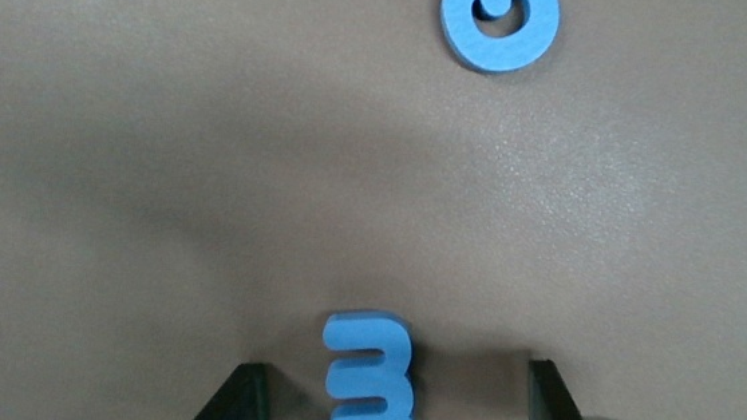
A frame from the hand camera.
Question: How close are the fingertips to the blue letter at [368, 399], distance-wise (centimeters)?
Answer: 1.7 cm

